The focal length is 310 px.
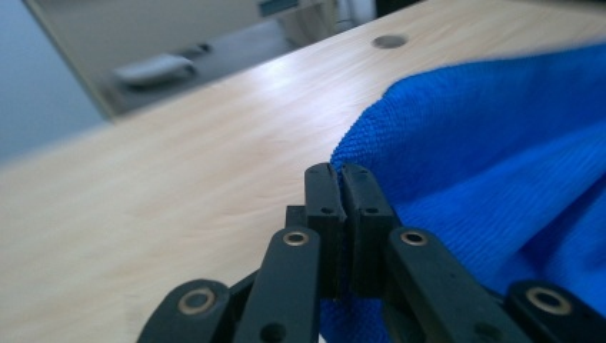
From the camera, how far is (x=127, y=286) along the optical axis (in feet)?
0.710

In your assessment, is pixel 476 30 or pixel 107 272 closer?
pixel 107 272

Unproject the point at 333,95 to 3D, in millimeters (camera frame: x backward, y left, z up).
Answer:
(-363, -35, 90)

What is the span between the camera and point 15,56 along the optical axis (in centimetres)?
104.8

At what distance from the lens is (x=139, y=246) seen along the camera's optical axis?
0.789 ft

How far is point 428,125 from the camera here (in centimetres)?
14.3

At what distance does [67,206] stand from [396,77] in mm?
372

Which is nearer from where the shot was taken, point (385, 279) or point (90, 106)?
point (385, 279)

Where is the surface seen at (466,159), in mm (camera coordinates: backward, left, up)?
(-162, -86, 7)

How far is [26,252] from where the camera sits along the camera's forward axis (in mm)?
253

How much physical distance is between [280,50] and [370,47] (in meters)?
1.609

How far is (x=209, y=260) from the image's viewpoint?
222 millimetres

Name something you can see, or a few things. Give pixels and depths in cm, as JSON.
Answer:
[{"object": "cloth", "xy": [492, 163], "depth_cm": 16.7}]

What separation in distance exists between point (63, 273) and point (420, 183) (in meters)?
0.262

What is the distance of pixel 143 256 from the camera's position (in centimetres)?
23.3

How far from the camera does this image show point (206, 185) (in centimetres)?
28.1

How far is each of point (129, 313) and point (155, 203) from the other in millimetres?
98

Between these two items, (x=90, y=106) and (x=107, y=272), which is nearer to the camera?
(x=107, y=272)
